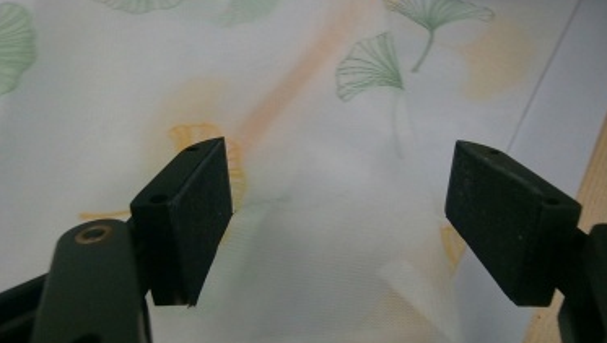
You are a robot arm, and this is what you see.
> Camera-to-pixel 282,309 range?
12.1 centimeters
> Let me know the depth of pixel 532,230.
7.3 centimeters
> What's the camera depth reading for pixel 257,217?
13.6 centimeters
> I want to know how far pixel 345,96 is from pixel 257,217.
6.6 centimeters
